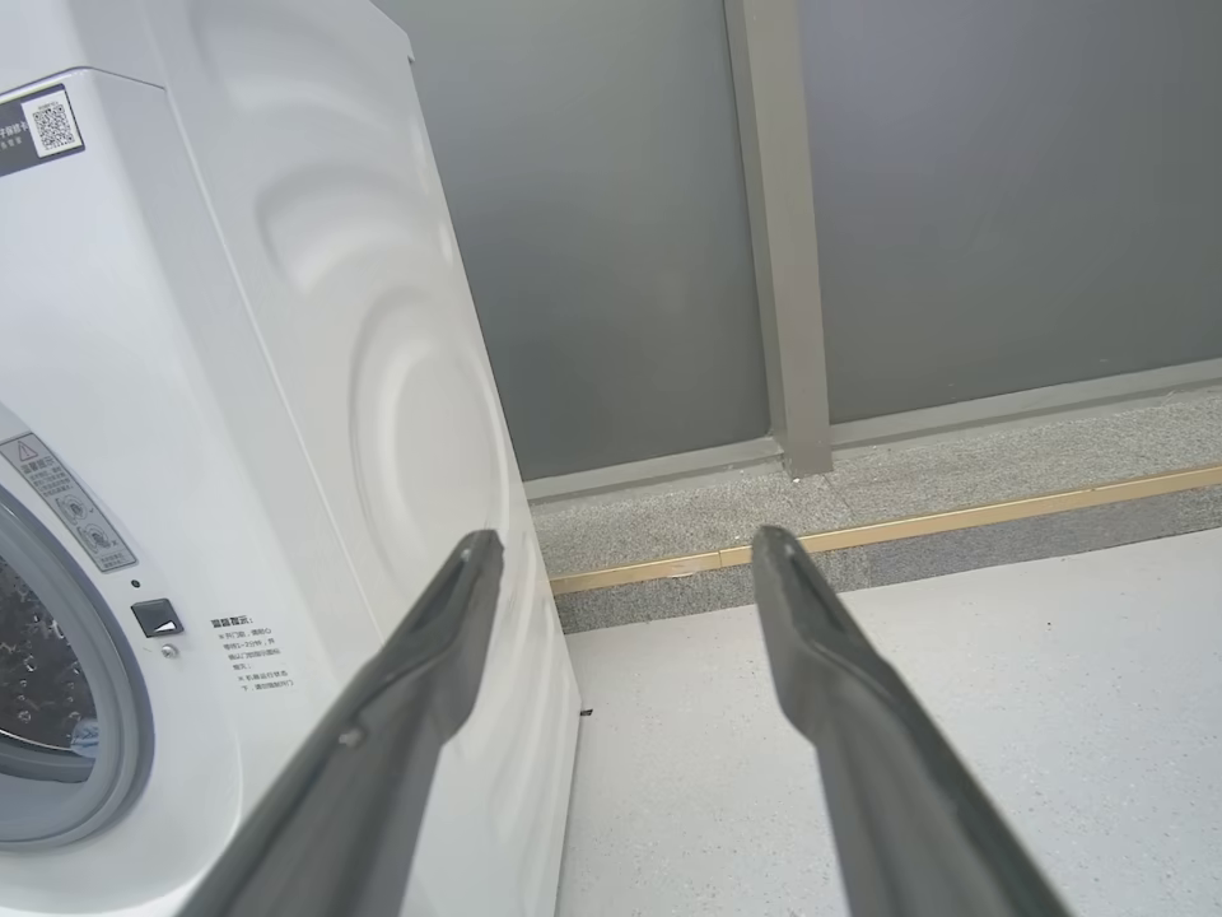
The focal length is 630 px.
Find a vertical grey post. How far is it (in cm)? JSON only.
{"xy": [778, 256], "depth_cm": 114.5}
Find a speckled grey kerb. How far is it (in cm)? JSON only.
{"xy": [1026, 451], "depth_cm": 119.7}
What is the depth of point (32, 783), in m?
0.495
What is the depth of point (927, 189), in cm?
121.0
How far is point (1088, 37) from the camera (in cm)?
111.6
